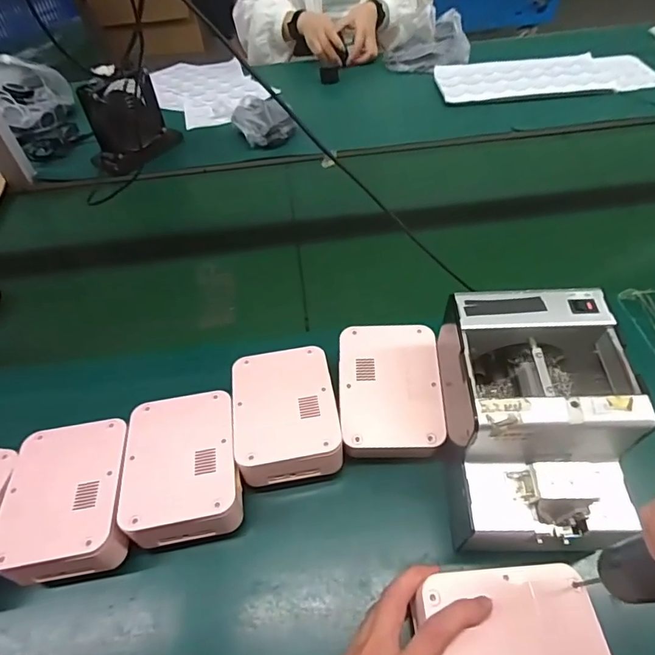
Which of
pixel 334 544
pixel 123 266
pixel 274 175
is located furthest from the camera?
pixel 274 175

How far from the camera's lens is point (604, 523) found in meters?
0.34

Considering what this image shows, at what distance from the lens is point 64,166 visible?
0.84 meters

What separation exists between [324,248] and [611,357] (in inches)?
16.31

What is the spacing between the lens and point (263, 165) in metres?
0.82

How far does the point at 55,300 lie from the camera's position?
2.103ft

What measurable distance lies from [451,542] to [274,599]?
0.538 ft

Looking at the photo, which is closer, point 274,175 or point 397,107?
point 274,175

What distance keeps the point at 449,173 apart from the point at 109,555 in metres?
0.77

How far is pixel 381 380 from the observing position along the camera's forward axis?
45.2cm

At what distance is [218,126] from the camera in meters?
0.90

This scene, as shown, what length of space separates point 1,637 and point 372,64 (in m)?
1.15

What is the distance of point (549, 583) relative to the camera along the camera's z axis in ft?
1.14

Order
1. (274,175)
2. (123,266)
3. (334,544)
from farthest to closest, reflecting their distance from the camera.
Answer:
(274,175) → (123,266) → (334,544)

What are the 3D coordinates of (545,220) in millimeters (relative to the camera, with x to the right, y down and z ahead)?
(397, -196, 837)

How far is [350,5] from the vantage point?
1.12 metres

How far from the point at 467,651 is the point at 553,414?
174 millimetres

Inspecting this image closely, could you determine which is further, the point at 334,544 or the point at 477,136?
the point at 477,136

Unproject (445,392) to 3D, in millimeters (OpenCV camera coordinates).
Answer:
(113, 62, 440)

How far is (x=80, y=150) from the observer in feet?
2.90

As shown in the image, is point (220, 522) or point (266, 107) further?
point (266, 107)

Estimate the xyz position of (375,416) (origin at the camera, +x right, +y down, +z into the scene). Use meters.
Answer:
(0.046, 0.084, 0.437)

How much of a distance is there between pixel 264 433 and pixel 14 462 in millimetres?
232
